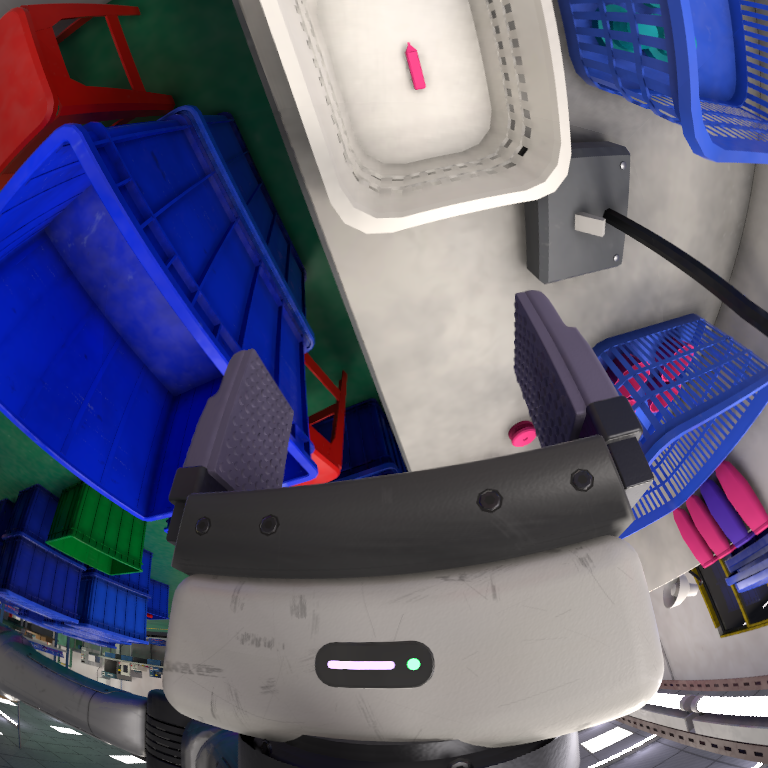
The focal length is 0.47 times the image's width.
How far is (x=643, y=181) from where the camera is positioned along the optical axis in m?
0.251

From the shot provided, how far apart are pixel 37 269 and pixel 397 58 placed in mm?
701

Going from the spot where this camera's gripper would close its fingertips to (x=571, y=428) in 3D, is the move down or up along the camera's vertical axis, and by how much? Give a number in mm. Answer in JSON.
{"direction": "down", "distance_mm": 20}

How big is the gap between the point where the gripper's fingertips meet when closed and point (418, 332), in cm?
21.6

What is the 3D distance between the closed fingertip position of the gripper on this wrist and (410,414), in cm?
29.6

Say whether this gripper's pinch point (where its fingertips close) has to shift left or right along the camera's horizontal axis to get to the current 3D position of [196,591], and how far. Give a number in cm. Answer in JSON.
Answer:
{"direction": "left", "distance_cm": 4.0}

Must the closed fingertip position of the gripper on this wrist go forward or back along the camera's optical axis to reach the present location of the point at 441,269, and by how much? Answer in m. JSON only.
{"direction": "forward", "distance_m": 0.166}

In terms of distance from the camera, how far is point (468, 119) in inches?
8.15

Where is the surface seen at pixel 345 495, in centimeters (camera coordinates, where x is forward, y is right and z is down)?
(6.7, -0.8, 2.2)

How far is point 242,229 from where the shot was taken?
1.867ft

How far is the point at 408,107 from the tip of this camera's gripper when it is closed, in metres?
0.194

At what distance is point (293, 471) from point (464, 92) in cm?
53.5

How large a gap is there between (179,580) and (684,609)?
563.0 centimetres

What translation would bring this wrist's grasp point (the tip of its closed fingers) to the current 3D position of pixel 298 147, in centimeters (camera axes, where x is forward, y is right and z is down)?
(7.7, -6.2, -15.5)

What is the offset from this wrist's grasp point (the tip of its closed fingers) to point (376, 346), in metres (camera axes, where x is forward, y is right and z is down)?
(0.213, -0.009, -0.027)

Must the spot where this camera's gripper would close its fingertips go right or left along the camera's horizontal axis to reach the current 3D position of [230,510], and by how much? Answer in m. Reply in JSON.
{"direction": "left", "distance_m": 0.036}

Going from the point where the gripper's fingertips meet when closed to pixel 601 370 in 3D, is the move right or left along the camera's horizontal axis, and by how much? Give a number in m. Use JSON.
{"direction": "right", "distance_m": 0.053}

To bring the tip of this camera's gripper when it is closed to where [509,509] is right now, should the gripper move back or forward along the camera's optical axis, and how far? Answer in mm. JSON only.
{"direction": "back", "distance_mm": 74}

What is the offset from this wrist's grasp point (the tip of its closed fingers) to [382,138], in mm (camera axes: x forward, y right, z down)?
(80, -3, -163)

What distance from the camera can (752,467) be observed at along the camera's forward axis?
0.371 meters
